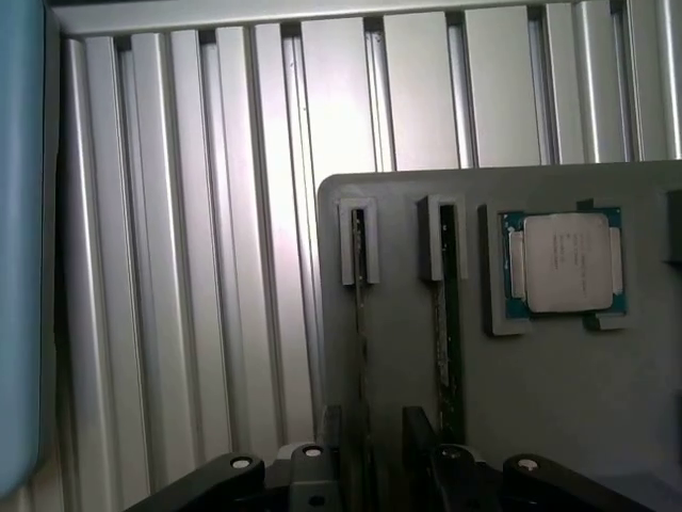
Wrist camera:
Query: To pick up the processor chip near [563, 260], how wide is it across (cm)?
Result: 4.0 centimetres
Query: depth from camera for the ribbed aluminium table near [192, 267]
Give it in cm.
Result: 19.9 centimetres
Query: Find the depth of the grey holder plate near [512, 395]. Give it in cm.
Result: 19.1 centimetres
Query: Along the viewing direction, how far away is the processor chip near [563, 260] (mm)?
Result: 178 millimetres
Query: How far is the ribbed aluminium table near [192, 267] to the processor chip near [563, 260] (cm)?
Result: 16.7 centimetres
